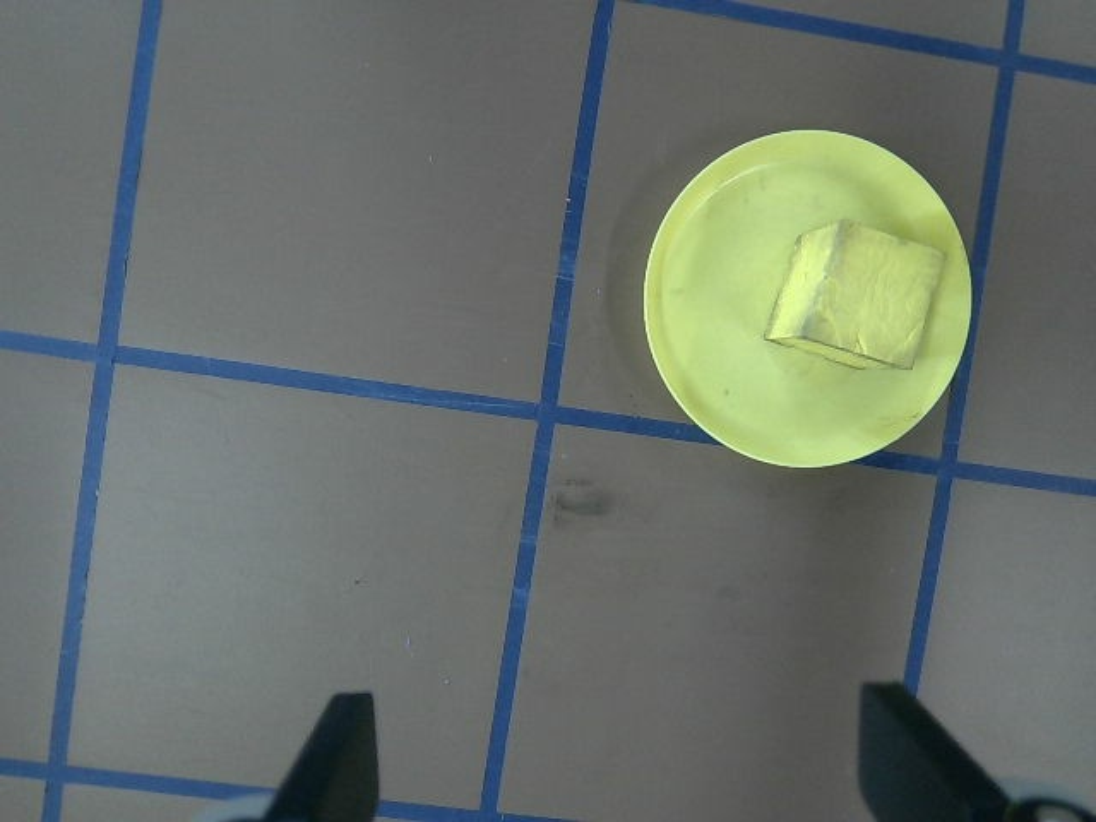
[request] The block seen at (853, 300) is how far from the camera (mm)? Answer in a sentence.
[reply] The camera is separated from the block seen at (853, 300) by 394 millimetres.
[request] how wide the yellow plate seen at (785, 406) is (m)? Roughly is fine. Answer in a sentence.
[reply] The true width of the yellow plate seen at (785, 406) is 0.18 metres.
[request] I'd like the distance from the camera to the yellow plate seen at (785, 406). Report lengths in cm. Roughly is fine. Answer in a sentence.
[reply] The yellow plate seen at (785, 406) sits 45 centimetres from the camera.
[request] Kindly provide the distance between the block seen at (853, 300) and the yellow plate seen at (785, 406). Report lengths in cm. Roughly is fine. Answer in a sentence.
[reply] The real-world distance between the block seen at (853, 300) and the yellow plate seen at (785, 406) is approximately 8 centimetres.
